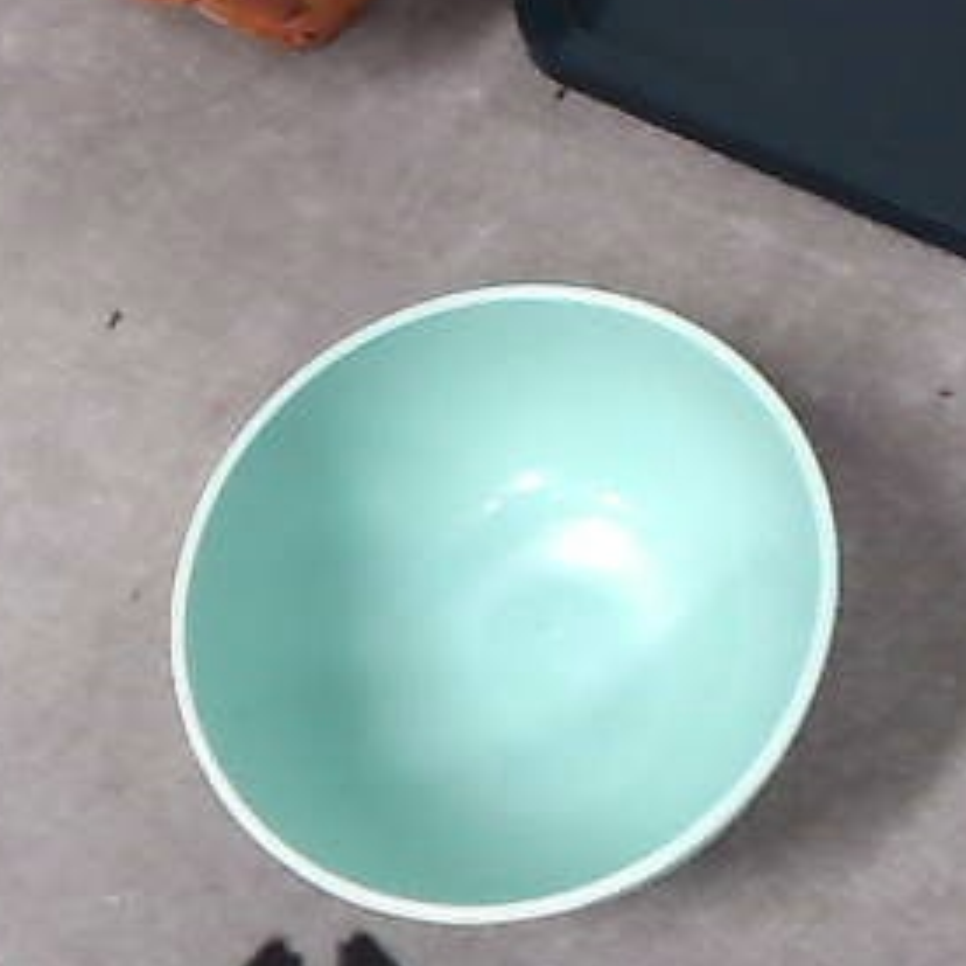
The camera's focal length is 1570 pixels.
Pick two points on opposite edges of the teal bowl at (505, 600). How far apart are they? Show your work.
Real size ≈ 11.5 cm
Edges: (177, 669), (836, 537)
Size in pixels = √((836 − 177)² + (669 − 537)²) = 672 px
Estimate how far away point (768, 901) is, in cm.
29.8
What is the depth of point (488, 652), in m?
0.331
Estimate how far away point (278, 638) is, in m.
0.314
